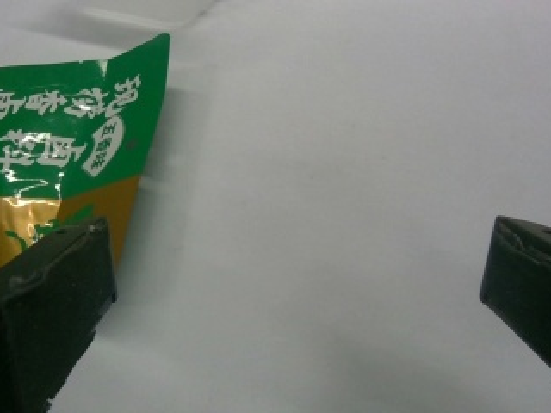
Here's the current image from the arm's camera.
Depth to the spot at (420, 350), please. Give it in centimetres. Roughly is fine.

14 centimetres.

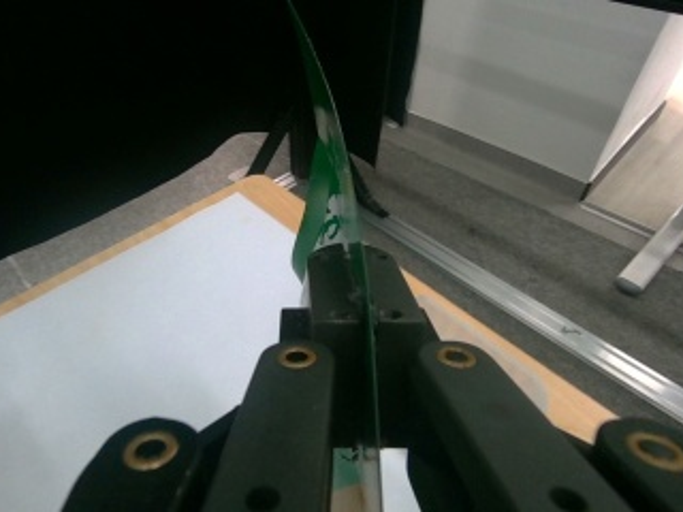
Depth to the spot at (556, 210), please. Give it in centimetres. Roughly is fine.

166 centimetres.

